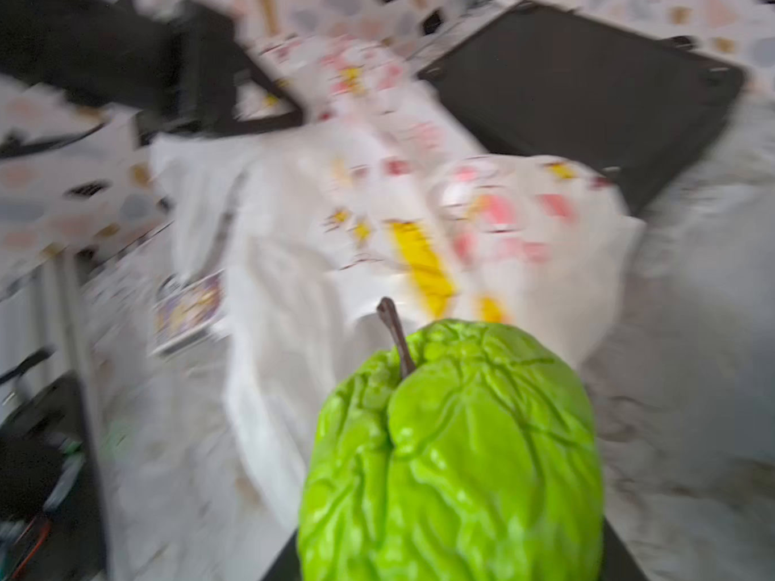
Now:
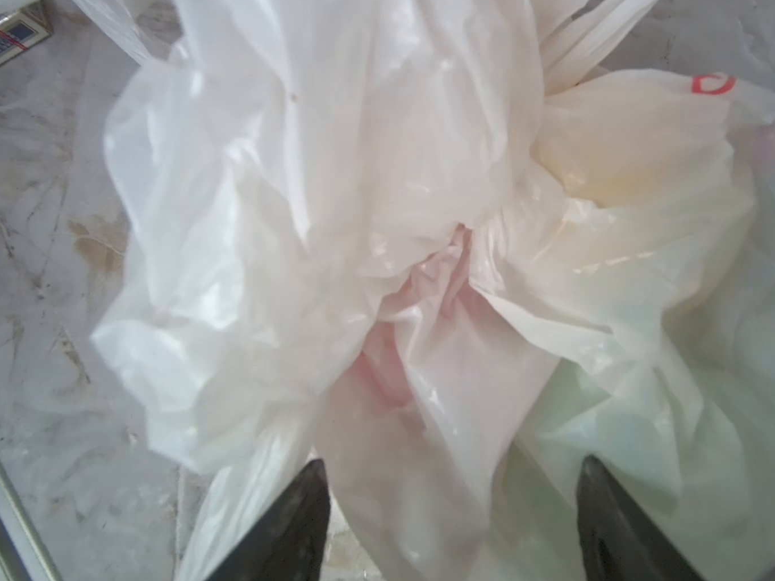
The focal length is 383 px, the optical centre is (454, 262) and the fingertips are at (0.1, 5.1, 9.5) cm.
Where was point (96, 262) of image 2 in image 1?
[247, 497]
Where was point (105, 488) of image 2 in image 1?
out of view
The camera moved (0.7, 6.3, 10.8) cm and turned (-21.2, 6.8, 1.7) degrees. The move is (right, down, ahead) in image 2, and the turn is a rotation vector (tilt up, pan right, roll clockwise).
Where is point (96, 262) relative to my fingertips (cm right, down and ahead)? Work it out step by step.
Match in image 1: (247, 497)
Lens distortion: small
With the camera's turn undone = (247, 497) rotated by (21.2, -6.8, -1.7) degrees = (224, 347)
Parallax in x = 224 - 96 = 128 px
Pixels from centre = 224 - 454 = -230 px
Depth = (focal length × move right - pixels from centre × move ahead) / parallax = (383 × 0.7 - (-230) × 10.8) / 128 = (268.1 - (-2484)) / 128 = 2752.1 / 128 = 21.5 cm
Right of the camera = (x - centre x) × depth / focal length = (96 - 454) × 21.5 / 383 = -20.1 cm
Down from the camera = (y - centre y) × depth / focal length = (262 - 262) × 21.5 / 383 = 0.0 cm
From the fingertips = (right, down, depth) - fingertips = (-20.1, 0.0, 21.5) - (0.1, 5.1, 9.5) = (-20.2, -5.1, 12.0) cm
Between the fingers? no
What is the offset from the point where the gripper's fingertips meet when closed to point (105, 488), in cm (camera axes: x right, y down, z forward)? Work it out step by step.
Match in image 1: out of view, so can't triangulate
Depth by eye ≈ 19.5 cm
Right of the camera ≈ -17.8 cm
Down from the camera ≈ 10.8 cm
From the fingertips = (right, down, depth) - fingertips = (-17.8, 10.8, 19.5) - (0.1, 5.1, 9.5) = (-17.9, 5.7, 10.0) cm
Between the fingers? no
